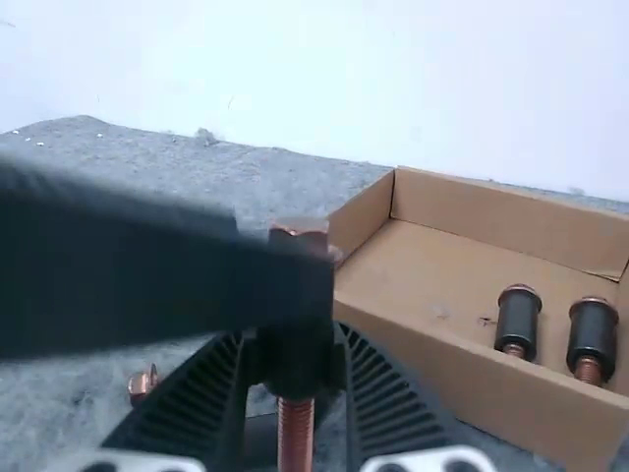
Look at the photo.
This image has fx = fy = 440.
Q: Is it the sleeve at column 294, row 358 or the cardboard box at column 442, row 374 that's closer to the camera? Use a full sentence.
A: Weighing the sleeve at column 294, row 358 against the cardboard box at column 442, row 374 for camera distance, the nearer is the sleeve.
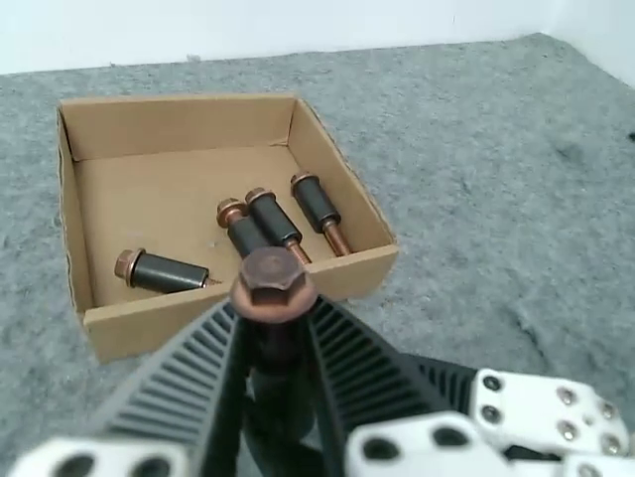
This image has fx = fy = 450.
Q: Is it the spot at pixel column 537, row 136 or the copper hex-headed bolt at column 273, row 280 that's closer to the camera? Use a full sentence.
A: Weighing the spot at pixel column 537, row 136 against the copper hex-headed bolt at column 273, row 280 for camera distance, the nearer is the copper hex-headed bolt at column 273, row 280.
